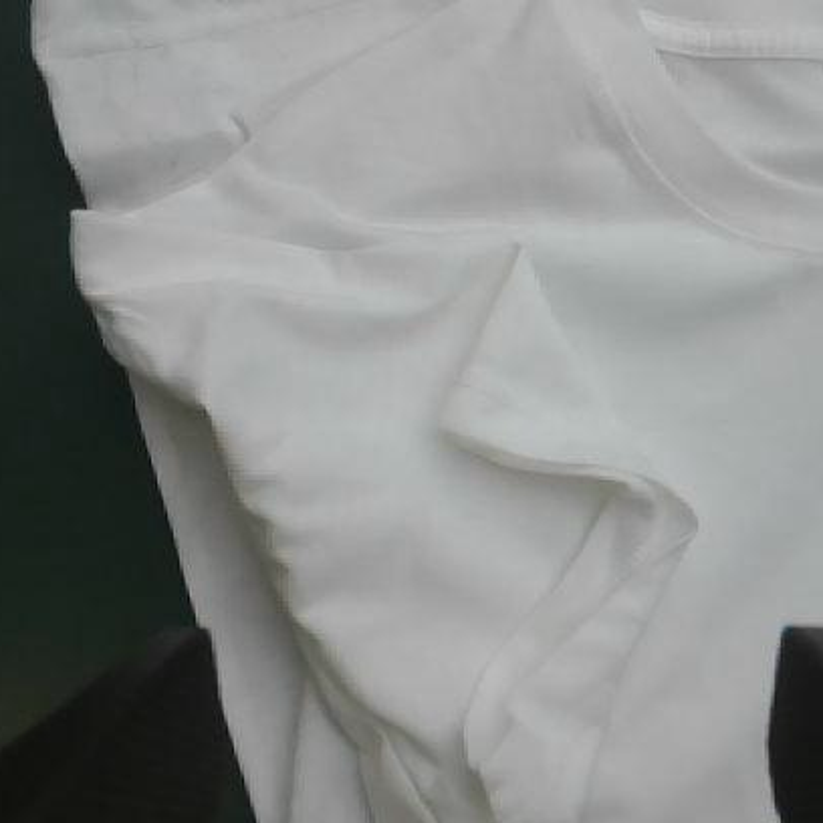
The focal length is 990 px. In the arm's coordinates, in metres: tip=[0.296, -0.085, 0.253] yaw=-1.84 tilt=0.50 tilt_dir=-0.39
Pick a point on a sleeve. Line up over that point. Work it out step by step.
Sleeve: at (473, 539)
Where the gripper would land: (461, 619)
Offset right in the picture ~ 0.005 m
Offset up in the picture ~ 0.024 m
Picture right, in the arm's axes = (cos(yaw), sin(yaw)) = (cos(-1.84), sin(-1.84)) = (-0.266, -0.964)
Picture up, in the arm's axes = (-sin(yaw), cos(yaw)) = (0.964, -0.266)
Move = offset right * picture right + offset up * picture up = 0.005 * (-0.266, -0.964) + 0.024 * (0.964, -0.266) = (0.022, -0.011) m
Target = tip + move = (0.296, -0.085) + (0.022, -0.011) = (0.318, -0.096) m
Distance to move = sqrt(0.022**2 + (-0.011)**2) = 0.025 m
Lined up before the move (within 0.02 m)? 0.025 >= 0.02, so no
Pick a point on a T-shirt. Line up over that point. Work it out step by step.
T-shirt: at (616, 343)
Where the gripper would land: (461, 619)
Offset right in the picture ~ 0.051 m
Offset up in the picture ~ 0.083 m
Picture right, in the arm's axes = (cos(yaw), sin(yaw)) = (cos(-1.84), sin(-1.84)) = (-0.266, -0.964)
Picture up, in the arm's axes = (-sin(yaw), cos(yaw)) = (0.964, -0.266)
Move = offset right * picture right + offset up * picture up = 0.051 * (-0.266, -0.964) + 0.083 * (0.964, -0.266) = (0.066, -0.071) m
Target = tip + move = (0.296, -0.085) + (0.066, -0.071) = (0.362, -0.156) m
Distance to move = sqrt(0.066**2 + (-0.071)**2) = 0.097 m
Lined up before the move (within 0.02 m)? 0.097 >= 0.02, so no
